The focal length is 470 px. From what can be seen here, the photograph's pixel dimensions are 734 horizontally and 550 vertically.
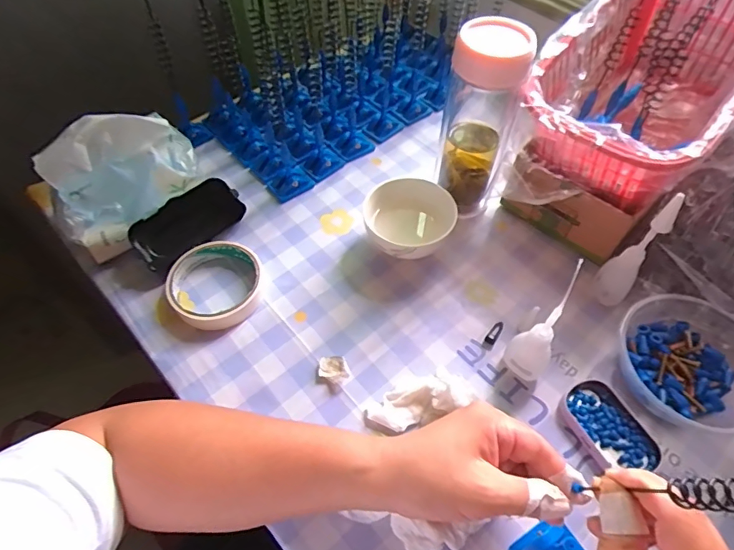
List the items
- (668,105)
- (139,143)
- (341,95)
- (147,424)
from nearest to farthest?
(147,424) → (139,143) → (668,105) → (341,95)

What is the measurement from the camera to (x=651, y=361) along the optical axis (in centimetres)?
39.1

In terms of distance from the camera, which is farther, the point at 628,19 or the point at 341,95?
the point at 341,95

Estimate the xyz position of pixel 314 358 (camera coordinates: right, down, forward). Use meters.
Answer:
(-0.046, 0.074, 0.412)

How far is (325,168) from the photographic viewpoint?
1.748 feet

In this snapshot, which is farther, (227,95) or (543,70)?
(227,95)

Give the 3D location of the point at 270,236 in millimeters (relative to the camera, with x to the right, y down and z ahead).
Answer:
(-100, -40, 487)

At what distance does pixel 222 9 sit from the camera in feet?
1.612

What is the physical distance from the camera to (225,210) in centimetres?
47.8

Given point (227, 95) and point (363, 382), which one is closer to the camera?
point (363, 382)

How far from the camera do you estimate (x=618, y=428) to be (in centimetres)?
37.5

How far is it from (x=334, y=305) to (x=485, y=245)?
0.169 meters

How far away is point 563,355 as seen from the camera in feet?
1.362

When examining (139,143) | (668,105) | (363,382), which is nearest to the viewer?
(363,382)

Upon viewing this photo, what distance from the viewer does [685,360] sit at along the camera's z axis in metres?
0.392

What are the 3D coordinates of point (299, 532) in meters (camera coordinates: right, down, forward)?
(-0.048, 0.183, 0.334)

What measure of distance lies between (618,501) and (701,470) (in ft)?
0.562

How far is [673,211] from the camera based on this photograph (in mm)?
360

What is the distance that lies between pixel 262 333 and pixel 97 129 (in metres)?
0.248

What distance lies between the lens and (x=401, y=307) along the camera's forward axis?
0.441 meters

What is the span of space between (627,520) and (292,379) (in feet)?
0.844

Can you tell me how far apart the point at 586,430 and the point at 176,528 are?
312mm

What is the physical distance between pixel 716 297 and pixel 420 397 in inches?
9.92
